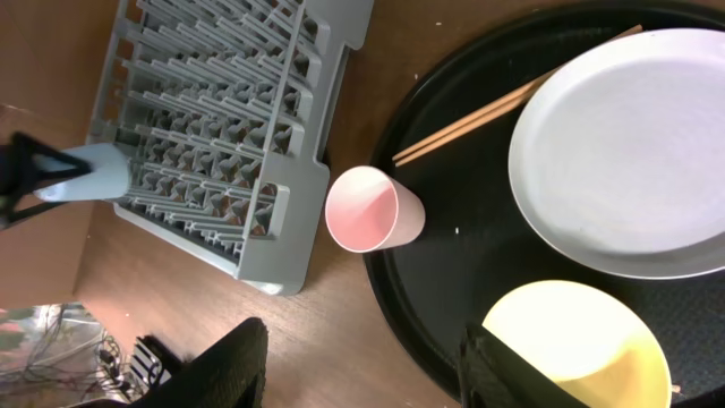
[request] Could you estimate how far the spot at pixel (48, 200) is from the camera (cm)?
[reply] The depth of the spot at pixel (48, 200) is 42.8 cm.
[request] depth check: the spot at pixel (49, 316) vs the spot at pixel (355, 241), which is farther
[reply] Comparing how far the spot at pixel (49, 316) and the spot at pixel (355, 241) are from the camera, the farther is the spot at pixel (49, 316).
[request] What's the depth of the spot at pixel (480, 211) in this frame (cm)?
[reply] Seen from the camera, the spot at pixel (480, 211) lies at a depth of 35.7 cm.
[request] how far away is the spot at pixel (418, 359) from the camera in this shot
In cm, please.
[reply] The camera is separated from the spot at pixel (418, 359) by 35.7 cm.
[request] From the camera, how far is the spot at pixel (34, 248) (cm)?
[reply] Measured from the camera, the spot at pixel (34, 248) is 78.6 cm away.
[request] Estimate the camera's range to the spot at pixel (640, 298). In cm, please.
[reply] The depth of the spot at pixel (640, 298) is 28.0 cm.
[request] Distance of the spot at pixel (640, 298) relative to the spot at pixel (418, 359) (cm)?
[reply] In the real scene, the spot at pixel (418, 359) and the spot at pixel (640, 298) are separated by 19.4 cm, point to point.
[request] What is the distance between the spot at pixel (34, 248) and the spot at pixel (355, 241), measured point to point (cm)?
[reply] Taking depth into account, the spot at pixel (34, 248) and the spot at pixel (355, 241) are 83.2 cm apart.
